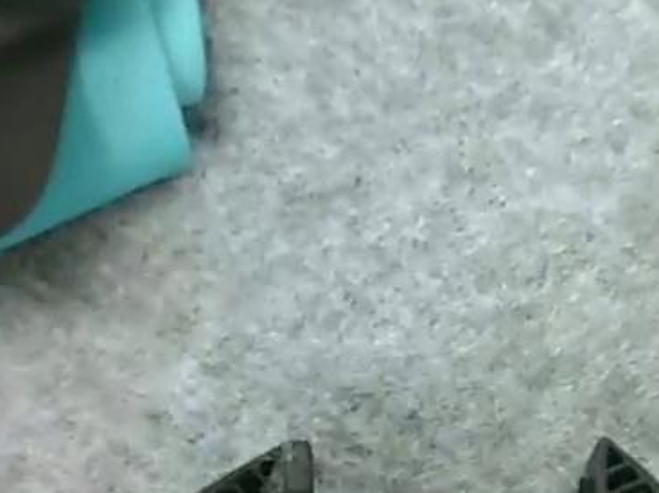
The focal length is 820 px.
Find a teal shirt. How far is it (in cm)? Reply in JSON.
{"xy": [123, 110], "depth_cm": 10.5}
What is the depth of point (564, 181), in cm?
12.7
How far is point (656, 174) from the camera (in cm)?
12.8
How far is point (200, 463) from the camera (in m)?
0.129
